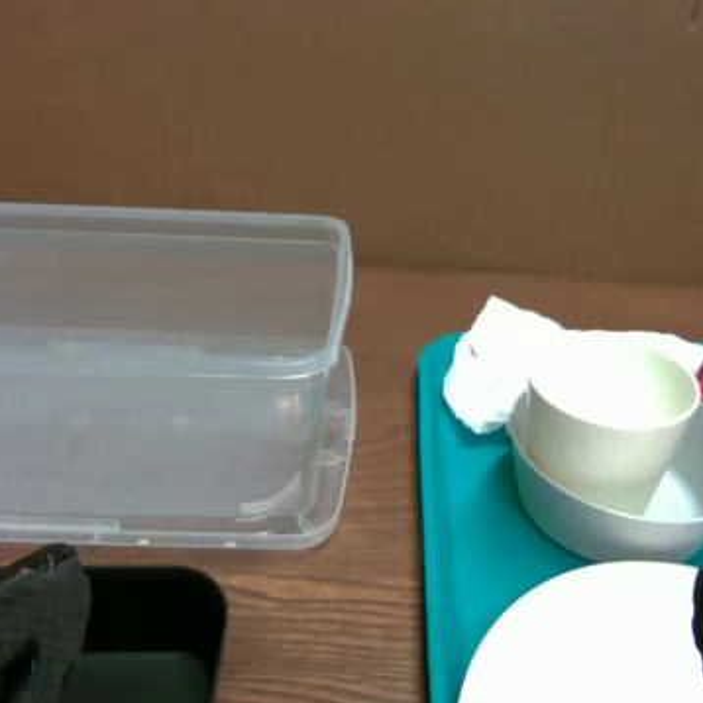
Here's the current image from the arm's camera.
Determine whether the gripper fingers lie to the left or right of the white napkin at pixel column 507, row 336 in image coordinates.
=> left
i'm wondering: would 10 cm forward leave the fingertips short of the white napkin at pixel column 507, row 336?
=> yep
